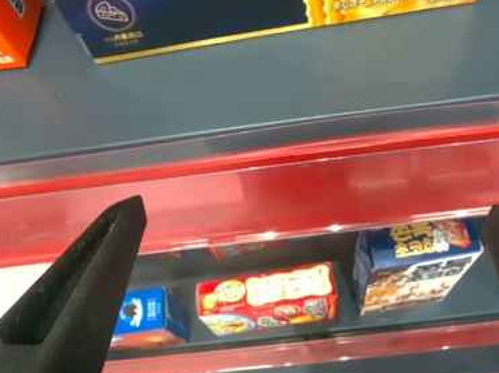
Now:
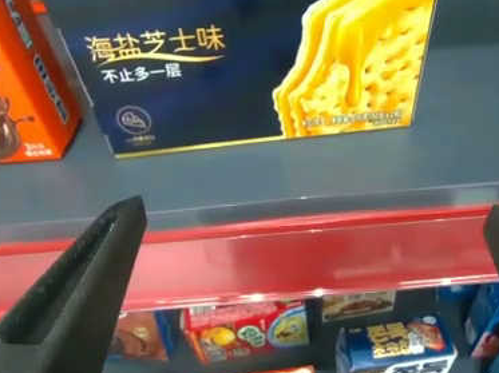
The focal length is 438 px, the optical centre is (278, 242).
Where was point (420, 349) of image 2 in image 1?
[445, 247]
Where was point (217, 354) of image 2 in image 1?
[230, 250]
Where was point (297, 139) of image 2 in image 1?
[327, 27]
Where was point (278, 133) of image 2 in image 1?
[303, 20]
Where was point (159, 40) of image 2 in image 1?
out of view
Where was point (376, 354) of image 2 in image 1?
[399, 254]
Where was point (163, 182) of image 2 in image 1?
[160, 97]
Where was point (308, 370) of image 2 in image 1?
[325, 267]
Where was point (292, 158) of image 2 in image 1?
[320, 56]
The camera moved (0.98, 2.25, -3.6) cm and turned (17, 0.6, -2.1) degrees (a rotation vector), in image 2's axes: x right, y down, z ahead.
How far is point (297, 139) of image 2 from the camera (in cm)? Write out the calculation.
Match in image 1: (327, 27)
Lens distortion: small
Without the rotation = (327, 27) rotated by (-17, -0.6, 2.1) degrees = (323, 173)
Shift in y = 173 - 139 = 34 px
Pixels from centre = 173 - 242 = -69 px
Depth = (focal length × move down - pixels from centre × move ahead) / shift = (438 × 2.25 - (-69) × (-3.6)) / 34 = (985.5 - 248.4) / 34 = 737.1 / 34 = 21.7 cm
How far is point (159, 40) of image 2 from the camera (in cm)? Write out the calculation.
Match in image 1: out of view, so can't triangulate
Depth by eye ≈ 18.2 cm
